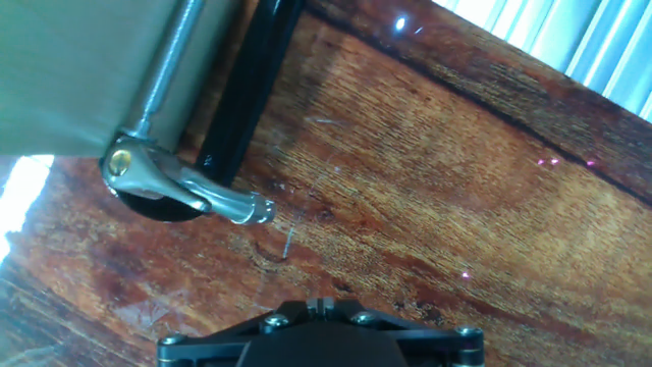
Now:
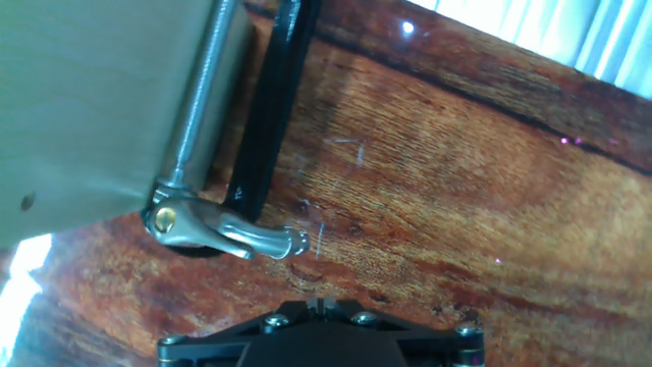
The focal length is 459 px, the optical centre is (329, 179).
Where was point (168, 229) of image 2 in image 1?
[122, 173]
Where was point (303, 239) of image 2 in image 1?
[268, 208]
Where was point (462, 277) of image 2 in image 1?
[428, 275]
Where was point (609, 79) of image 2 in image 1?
[597, 88]
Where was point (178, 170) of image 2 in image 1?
[144, 121]
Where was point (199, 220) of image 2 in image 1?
[157, 168]
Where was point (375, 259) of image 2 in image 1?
[343, 246]
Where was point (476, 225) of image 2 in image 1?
[448, 223]
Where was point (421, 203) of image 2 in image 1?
[396, 194]
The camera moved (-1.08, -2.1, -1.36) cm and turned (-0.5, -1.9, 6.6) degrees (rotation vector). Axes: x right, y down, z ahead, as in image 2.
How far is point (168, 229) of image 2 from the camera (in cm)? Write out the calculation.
Match in image 1: (122, 173)
Lens distortion: small
With the camera's turn undone = (122, 173) rotated by (0.5, 1.9, -6.6) degrees = (140, 192)
Parallax in y = 192 - 229 = -37 px
Pixels from centre = 192 - 179 = 13 px
Depth = (focal length · move down - pixels from centre · move ahead) / parallax = (459 · (-2.1) - 13 · (-1.36)) / (-37) = (-963.9 - (-17.68)) / (-37) = -946.22 / (-37) = 25.6 cm
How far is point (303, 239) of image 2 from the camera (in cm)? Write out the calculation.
Match in image 1: (268, 208)
Lens distortion: small
With the camera's turn undone = (268, 208) rotated by (0.5, 1.9, -6.6) degrees = (287, 210)
Parallax in y = 210 - 239 = -29 px
Pixels from centre = 210 - 179 = 31 px
Depth = (focal length · move down - pixels from centre · move ahead) / parallax = (459 · (-2.1) - 31 · (-1.36)) / (-29) = (-963.9 - (-42.16)) / (-29) = -921.74 / (-29) = 31.8 cm
